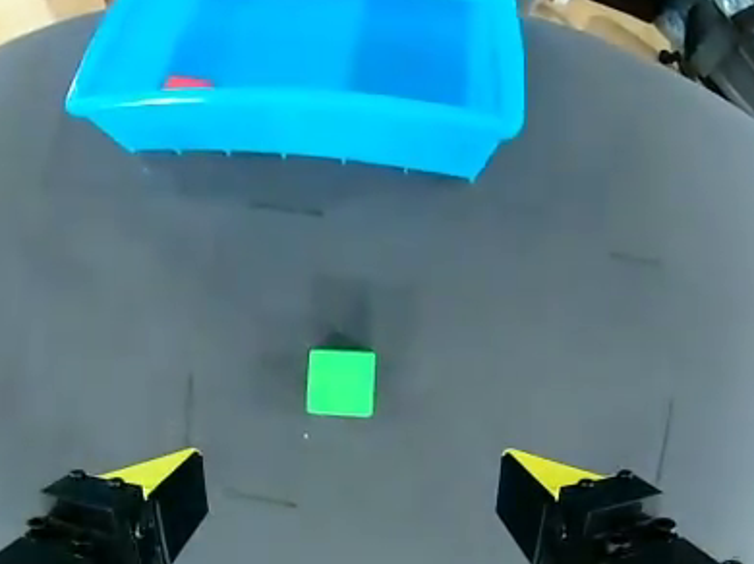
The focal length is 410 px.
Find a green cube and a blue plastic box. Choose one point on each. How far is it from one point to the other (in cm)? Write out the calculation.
Green cube: at (339, 373), depth ~ 17.8 cm
Blue plastic box: at (343, 35), depth ~ 21.9 cm
Offset in the image plane ~ 20.6 cm
Depth offset = 21.9 - 17.8 = 4.1 cm
Distance = sqrt(offset in the image plane**2 + depth offset**2) = sqrt(20.6**2 + 4.1**2) = 21.0 cm
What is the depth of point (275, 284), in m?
0.21
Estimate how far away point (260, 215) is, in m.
0.21
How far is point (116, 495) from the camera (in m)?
0.07
